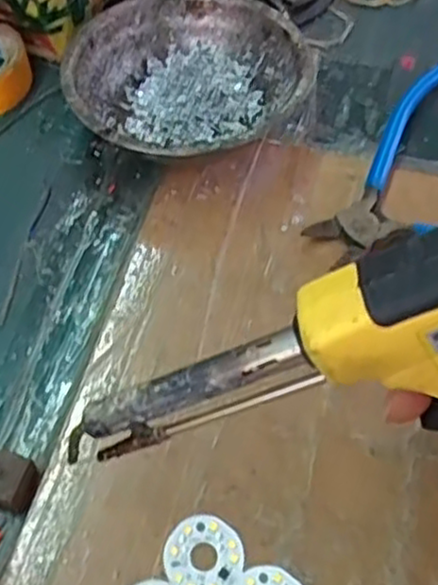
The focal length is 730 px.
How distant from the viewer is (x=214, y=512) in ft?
0.985

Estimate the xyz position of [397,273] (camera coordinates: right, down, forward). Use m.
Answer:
(0.051, -0.006, 0.210)

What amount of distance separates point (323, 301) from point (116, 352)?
14.7 cm

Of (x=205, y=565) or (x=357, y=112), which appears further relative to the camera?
(x=357, y=112)

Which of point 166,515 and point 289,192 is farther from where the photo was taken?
point 289,192

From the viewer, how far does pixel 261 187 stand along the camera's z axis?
38.9 cm

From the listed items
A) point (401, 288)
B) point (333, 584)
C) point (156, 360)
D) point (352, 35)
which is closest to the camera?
point (401, 288)

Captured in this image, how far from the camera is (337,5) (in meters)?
0.457

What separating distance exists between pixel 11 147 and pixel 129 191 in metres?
0.077

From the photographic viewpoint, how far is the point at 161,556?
292 millimetres

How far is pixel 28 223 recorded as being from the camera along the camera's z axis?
0.377 metres

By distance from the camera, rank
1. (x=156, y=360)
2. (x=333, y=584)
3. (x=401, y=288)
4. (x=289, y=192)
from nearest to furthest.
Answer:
(x=401, y=288) → (x=333, y=584) → (x=156, y=360) → (x=289, y=192)

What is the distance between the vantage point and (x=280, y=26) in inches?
15.60

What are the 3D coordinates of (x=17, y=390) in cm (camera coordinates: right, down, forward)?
(-9.2, 4.5, 33.1)

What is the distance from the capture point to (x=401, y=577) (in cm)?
28.9

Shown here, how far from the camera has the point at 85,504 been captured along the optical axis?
0.303m

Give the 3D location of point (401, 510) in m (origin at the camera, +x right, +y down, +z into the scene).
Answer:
(0.073, 0.088, 0.302)

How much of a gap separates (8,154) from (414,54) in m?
0.246

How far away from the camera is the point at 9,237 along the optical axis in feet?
1.224

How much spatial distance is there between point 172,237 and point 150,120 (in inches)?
3.11

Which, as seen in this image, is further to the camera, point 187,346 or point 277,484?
point 187,346

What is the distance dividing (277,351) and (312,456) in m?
0.096

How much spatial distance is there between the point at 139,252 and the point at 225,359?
5.53 inches
